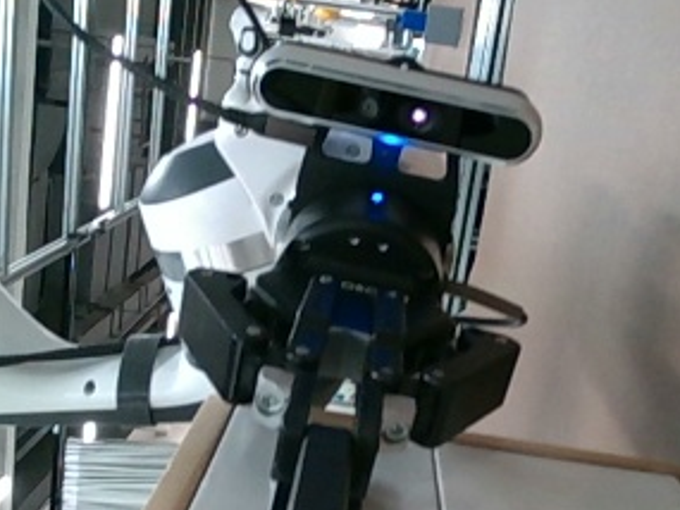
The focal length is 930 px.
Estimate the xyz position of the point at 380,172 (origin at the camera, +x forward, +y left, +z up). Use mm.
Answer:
(389, -17, 34)

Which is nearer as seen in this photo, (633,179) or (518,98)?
(518,98)

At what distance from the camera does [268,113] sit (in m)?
0.411

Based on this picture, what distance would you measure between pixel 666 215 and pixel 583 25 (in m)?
0.340

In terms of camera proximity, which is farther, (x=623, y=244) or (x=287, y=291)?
(x=623, y=244)

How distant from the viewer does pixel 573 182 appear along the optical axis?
2.318 ft

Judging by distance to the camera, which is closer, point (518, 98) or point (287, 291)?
point (287, 291)

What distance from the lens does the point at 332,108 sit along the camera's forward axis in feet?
1.257

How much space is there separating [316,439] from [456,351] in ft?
0.316

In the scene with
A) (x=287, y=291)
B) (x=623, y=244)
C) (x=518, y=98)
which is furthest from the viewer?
(x=623, y=244)

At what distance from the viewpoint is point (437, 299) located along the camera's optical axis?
364 millimetres

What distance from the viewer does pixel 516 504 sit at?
0.313 metres

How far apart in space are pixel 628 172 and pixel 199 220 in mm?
258

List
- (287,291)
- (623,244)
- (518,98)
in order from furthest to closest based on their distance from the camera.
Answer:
(623,244)
(518,98)
(287,291)

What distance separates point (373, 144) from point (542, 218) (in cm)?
45.7

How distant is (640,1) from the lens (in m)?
0.602

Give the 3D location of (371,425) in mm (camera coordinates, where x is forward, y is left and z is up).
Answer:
(276, -9, -52)

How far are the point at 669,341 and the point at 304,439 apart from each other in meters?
0.249

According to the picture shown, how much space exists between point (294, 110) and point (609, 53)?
0.355 m

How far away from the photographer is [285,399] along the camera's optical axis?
31.2 cm

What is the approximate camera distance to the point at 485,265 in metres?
1.103

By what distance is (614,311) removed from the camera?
548mm

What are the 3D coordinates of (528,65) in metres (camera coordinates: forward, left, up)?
(1.029, -0.206, 0.206)
